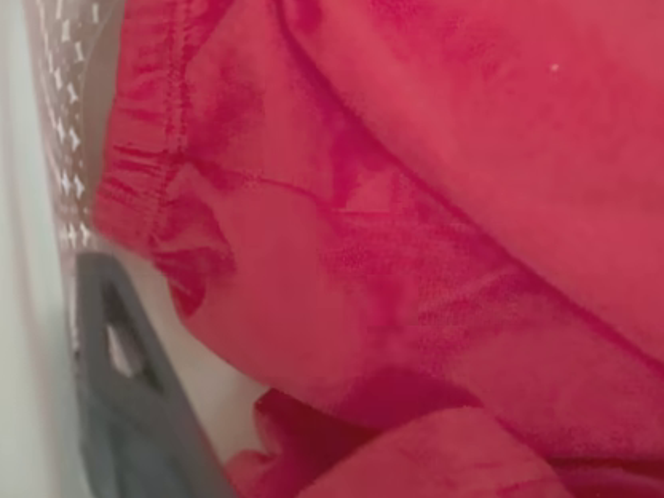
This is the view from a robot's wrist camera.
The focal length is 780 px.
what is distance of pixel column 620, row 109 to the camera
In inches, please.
8.2in.
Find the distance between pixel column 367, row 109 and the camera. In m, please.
0.195m.
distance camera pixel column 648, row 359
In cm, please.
20.9cm.
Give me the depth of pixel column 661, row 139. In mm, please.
208mm.
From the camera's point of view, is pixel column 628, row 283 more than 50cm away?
No.
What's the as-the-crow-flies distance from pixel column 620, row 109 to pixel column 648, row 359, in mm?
57mm.
